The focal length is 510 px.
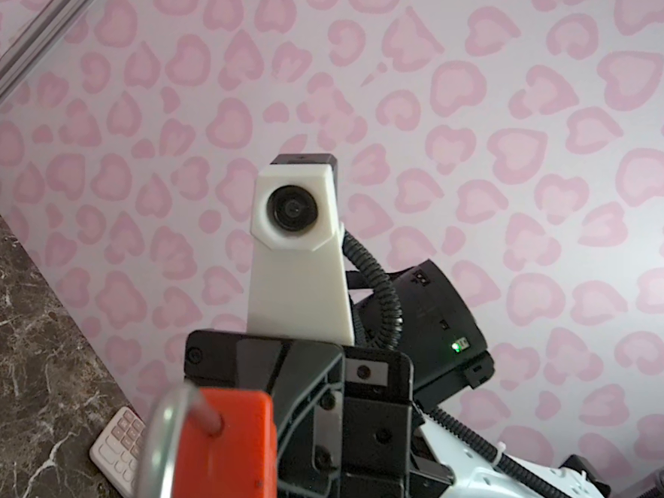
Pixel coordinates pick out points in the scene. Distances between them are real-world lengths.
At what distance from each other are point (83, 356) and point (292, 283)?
1.864 ft

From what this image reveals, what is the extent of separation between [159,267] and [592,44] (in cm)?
65.2

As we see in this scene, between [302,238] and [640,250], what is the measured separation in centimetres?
67.6

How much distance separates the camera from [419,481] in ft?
1.047

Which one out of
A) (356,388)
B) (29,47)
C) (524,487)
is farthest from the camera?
(29,47)

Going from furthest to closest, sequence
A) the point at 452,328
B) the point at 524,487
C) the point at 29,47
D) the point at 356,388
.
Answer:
the point at 29,47
the point at 524,487
the point at 452,328
the point at 356,388

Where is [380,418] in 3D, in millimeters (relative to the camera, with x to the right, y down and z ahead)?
(17, 66, 223)

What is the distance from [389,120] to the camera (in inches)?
29.56

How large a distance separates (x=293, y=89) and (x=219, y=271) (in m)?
0.275

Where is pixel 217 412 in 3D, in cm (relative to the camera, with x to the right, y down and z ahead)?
(-2.1, 2.8, 8.9)

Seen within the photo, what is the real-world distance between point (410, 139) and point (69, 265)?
559 millimetres

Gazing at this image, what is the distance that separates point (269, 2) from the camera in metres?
0.723

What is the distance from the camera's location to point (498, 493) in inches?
13.96

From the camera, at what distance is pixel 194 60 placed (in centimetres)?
72.9

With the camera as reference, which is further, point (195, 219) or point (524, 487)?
point (195, 219)

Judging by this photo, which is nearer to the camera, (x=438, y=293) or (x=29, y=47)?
(x=438, y=293)

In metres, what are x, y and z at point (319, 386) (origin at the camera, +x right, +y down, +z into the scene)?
(-0.007, 0.049, 0.198)

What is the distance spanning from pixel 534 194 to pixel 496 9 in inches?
9.20

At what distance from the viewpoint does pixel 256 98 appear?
740 mm

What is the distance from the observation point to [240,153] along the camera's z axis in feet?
2.456

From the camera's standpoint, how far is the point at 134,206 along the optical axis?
2.472 feet

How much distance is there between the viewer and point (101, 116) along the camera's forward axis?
0.734m

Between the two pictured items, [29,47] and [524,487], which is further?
[29,47]
